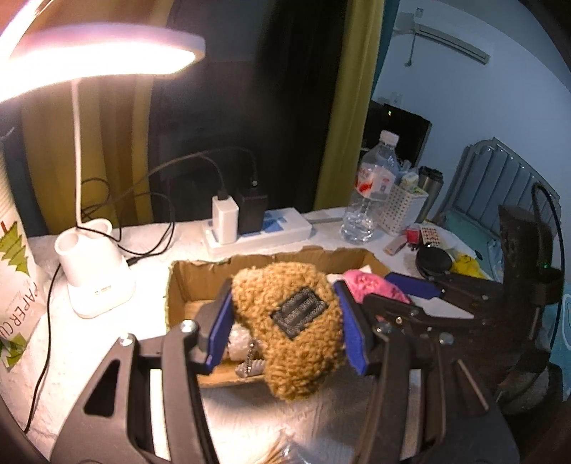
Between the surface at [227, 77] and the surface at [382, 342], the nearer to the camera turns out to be the surface at [382, 342].
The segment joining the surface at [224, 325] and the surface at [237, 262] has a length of 151 mm.
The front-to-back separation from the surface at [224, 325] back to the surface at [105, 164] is 226 mm.
